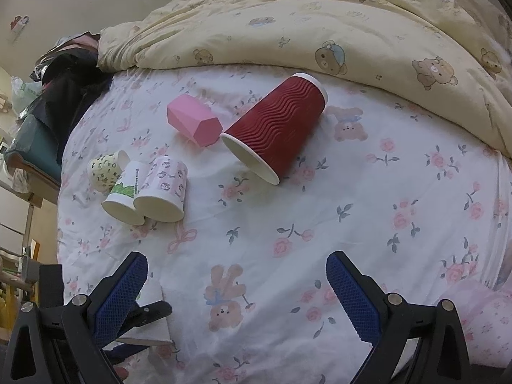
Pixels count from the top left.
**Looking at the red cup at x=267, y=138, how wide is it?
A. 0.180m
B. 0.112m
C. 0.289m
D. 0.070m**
D.

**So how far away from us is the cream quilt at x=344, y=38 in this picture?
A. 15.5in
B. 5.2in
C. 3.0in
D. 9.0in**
D.

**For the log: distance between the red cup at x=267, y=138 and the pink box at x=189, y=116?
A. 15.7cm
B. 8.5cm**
A.

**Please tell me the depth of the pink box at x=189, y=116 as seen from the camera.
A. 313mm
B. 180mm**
A.

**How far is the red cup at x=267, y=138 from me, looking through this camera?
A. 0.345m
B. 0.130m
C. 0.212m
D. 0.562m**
C.

